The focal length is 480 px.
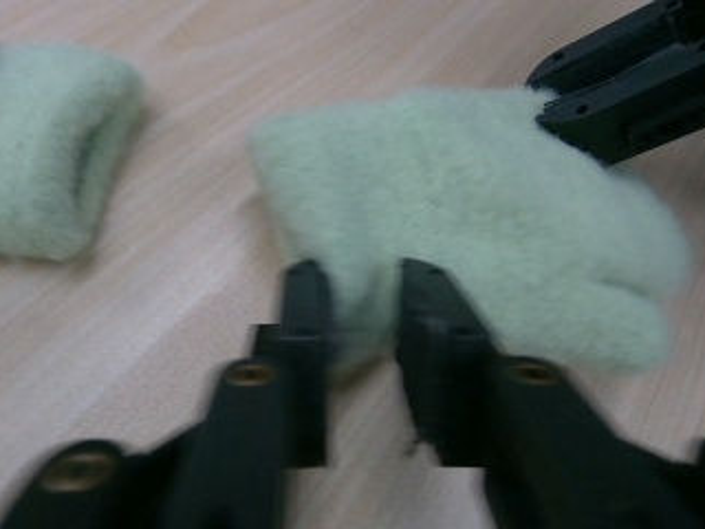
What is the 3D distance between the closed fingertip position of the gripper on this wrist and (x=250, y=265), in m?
0.030

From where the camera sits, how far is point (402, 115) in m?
0.104

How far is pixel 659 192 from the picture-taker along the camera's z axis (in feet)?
0.529

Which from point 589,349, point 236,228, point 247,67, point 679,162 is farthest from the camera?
point 679,162

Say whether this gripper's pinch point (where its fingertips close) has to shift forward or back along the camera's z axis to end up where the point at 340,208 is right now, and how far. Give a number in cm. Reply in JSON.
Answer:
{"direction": "back", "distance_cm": 1.9}

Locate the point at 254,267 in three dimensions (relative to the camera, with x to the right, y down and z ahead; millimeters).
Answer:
(-25, 1, 119)

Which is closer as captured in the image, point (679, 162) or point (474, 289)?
point (474, 289)

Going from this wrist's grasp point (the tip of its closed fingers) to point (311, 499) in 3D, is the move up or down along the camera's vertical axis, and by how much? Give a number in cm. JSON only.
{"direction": "down", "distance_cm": 4.2}

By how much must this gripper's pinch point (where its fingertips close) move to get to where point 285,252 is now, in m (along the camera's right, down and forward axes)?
(-0.019, -0.011, 0.002)

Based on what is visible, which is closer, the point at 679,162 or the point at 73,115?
the point at 73,115

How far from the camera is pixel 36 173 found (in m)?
0.098

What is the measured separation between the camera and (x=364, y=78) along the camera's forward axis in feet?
0.506

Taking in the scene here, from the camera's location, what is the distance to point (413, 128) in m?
0.103

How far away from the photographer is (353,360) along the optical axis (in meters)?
0.100

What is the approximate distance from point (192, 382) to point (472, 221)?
70 millimetres

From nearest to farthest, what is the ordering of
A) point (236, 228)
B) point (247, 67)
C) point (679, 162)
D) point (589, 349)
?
point (589, 349)
point (236, 228)
point (247, 67)
point (679, 162)

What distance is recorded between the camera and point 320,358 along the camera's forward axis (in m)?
0.068

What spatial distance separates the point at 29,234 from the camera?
98mm

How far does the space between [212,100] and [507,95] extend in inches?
3.23

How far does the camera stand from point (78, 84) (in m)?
0.110

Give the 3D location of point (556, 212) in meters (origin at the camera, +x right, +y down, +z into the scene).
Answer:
(0.041, -0.010, 0.099)

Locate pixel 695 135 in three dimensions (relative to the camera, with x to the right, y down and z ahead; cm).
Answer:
(12.2, -4.6, 17.7)

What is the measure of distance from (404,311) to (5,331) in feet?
0.284

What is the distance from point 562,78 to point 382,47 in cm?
6.1

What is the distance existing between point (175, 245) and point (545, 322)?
86mm
